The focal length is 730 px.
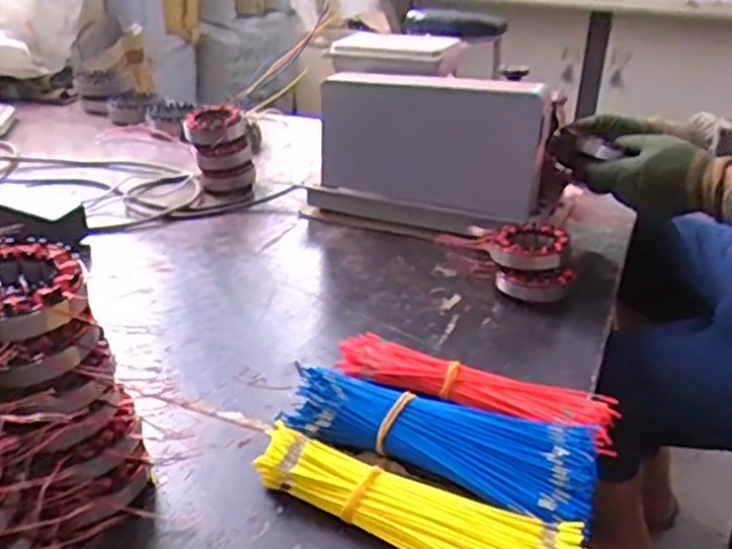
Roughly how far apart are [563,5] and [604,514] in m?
1.779

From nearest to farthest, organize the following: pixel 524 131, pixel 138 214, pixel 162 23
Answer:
pixel 524 131
pixel 138 214
pixel 162 23

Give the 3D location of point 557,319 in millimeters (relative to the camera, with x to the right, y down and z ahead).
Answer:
(200, 47, 765)

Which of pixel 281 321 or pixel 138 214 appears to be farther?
pixel 138 214

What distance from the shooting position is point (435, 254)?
2.911 feet

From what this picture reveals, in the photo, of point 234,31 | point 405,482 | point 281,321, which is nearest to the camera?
point 405,482

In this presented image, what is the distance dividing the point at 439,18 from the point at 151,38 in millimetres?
802

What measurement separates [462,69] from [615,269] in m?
1.592

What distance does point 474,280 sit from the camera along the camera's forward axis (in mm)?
824

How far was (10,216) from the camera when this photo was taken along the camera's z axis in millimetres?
921

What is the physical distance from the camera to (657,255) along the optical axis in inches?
40.85

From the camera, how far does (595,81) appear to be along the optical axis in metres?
2.545

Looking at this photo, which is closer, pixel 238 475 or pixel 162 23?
pixel 238 475

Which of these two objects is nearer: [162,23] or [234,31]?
[162,23]

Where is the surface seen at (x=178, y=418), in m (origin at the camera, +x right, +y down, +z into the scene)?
(-0.159, 0.122, 0.616)

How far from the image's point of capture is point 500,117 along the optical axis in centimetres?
90.2

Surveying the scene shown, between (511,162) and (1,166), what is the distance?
79.3cm

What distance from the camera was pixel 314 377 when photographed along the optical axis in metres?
0.600

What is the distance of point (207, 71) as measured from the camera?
227.1cm

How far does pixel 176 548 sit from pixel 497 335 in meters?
0.382

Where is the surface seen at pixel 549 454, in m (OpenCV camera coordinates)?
(0.134, 0.131, 0.534)

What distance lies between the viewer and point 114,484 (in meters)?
0.511

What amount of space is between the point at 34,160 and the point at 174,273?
46.0 cm
